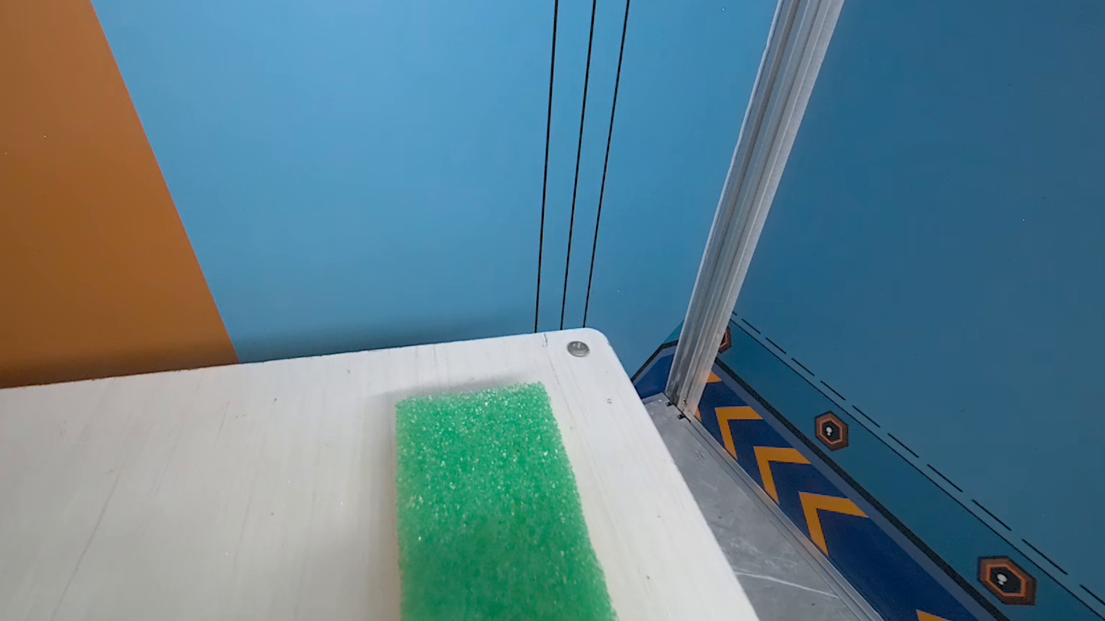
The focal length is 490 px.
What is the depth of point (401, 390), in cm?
25.0
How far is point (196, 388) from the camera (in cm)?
24.5
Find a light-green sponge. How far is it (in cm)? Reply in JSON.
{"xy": [502, 545], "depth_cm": 16.6}
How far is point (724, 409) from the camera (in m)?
0.750
